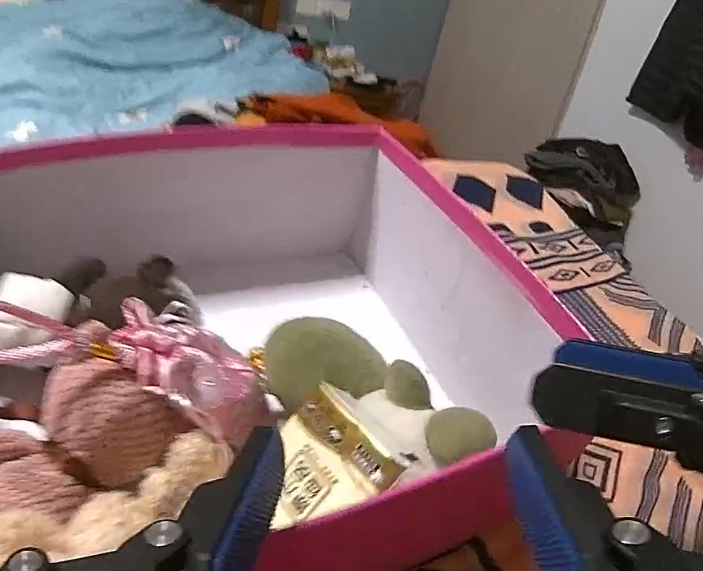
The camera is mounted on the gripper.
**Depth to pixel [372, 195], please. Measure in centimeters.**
roughly 35.0 cm

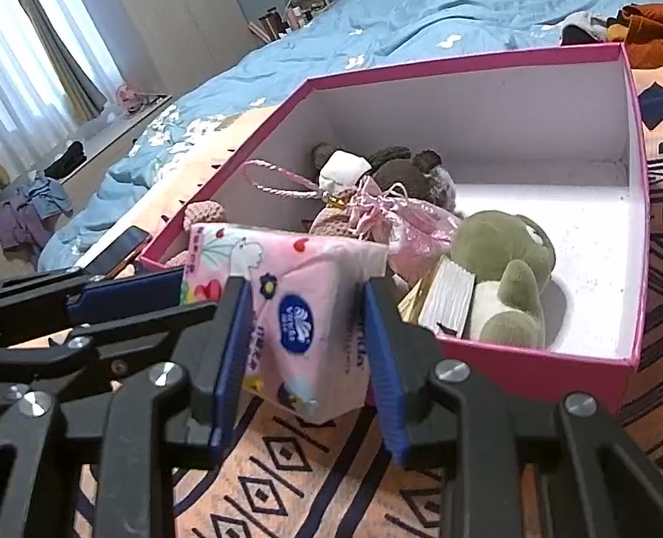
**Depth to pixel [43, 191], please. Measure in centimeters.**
roughly 181.8 cm

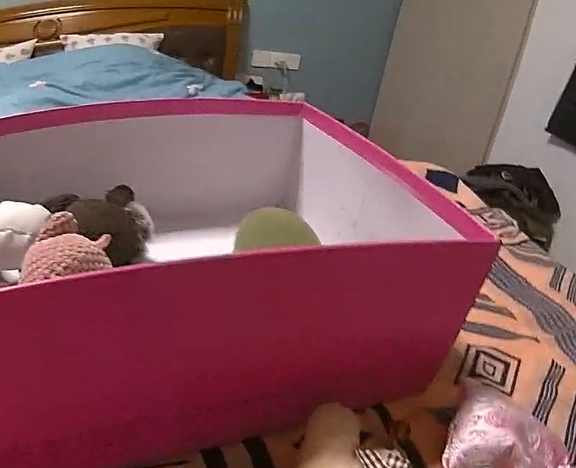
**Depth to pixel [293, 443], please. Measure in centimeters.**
roughly 20.1 cm

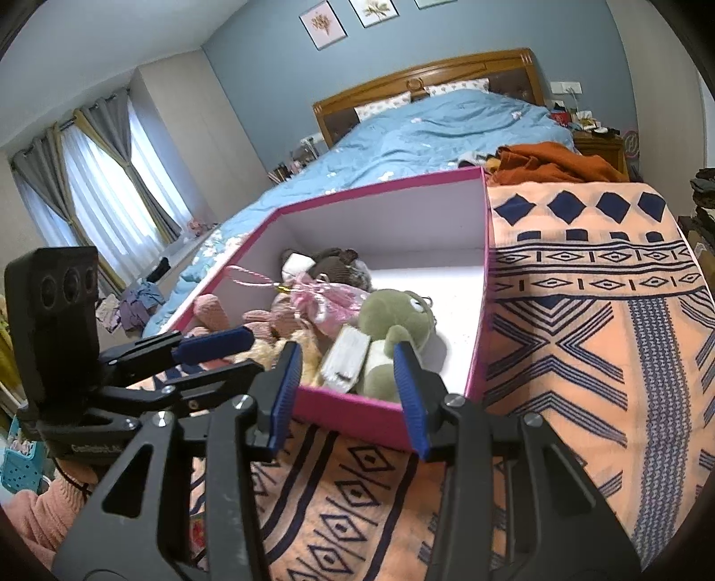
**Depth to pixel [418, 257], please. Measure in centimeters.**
roughly 33.6 cm

